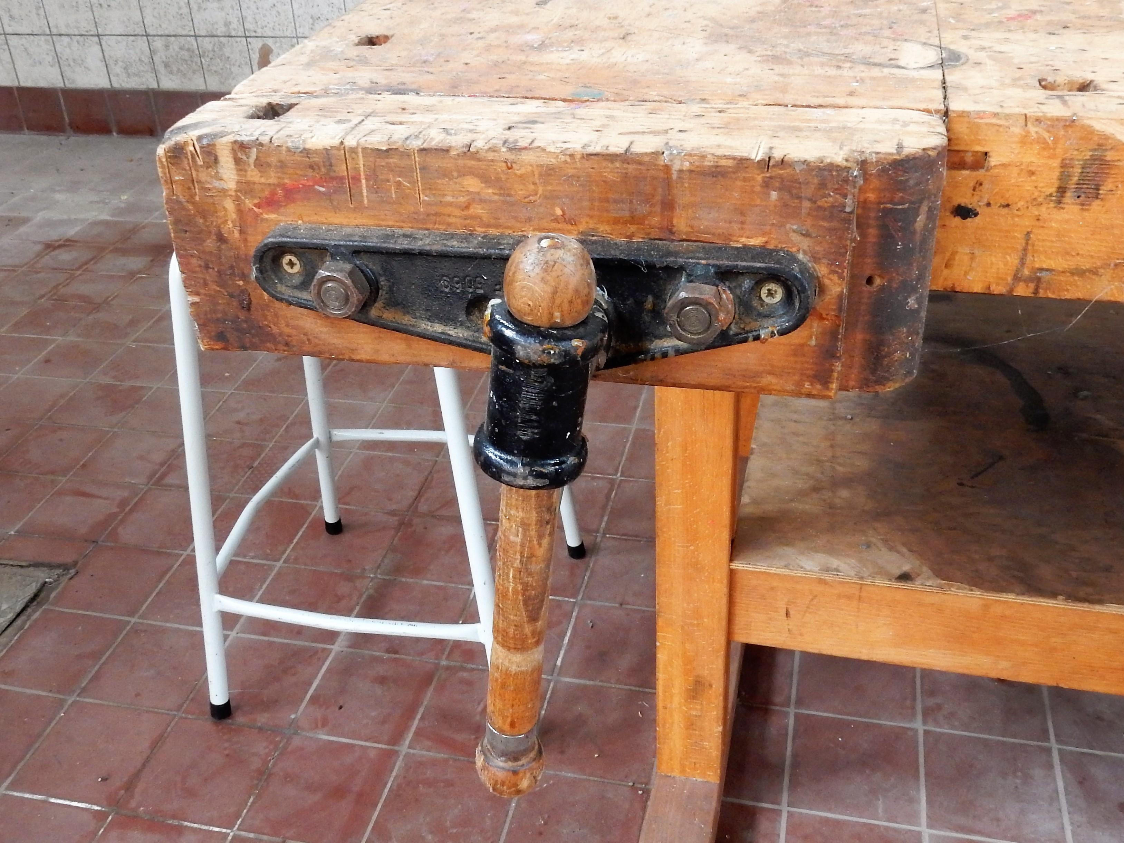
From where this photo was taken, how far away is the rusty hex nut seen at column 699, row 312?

~68.5 centimeters

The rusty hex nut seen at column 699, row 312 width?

~2.7 centimeters

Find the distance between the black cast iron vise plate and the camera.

~71.1 centimeters

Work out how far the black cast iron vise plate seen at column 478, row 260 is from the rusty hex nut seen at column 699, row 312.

~10.3 centimeters

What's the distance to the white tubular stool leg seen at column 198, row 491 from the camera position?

~126.8 centimeters

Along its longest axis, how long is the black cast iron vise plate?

~25.0 centimeters

